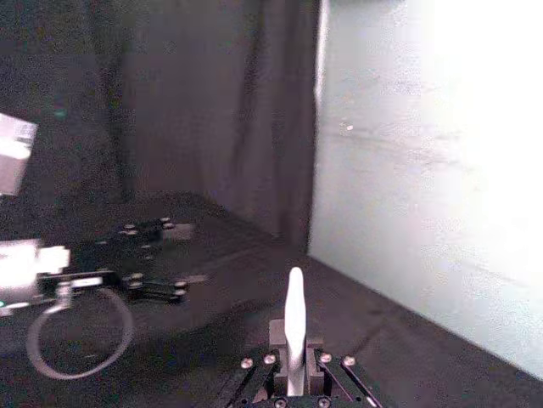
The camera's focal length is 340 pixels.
Q1. Depth estimate for the spoon handle seen at 294,321, please. In centimeters, please. Digits only.
A1. 14.5

Q2. Depth estimate for the surface at 286,189, please. In centimeters, please. Digits only.
A2. 93.4

Q3. Depth estimate for the surface at 439,265, please. In centimeters, please. Digits only.
A3. 73.6

Q4. Depth estimate for the surface at 94,184, please. In centimeters, please. Digits only.
A4. 73.0

Q5. Depth estimate for the surface at 456,149, please. In centimeters, please. Digits only.
A5. 65.7

Q6. Depth estimate for the surface at 66,30, please. In centimeters, please. Digits only.
A6. 60.2

Q7. Please determine how far apart the surface at 456,149 and the surface at 238,169 are. In centimeters, please. Digits only.
A7. 51.3

Q8. What distance is the surface at 238,169 from the camera at? In centimeters, please. Digits only.
A8. 89.8

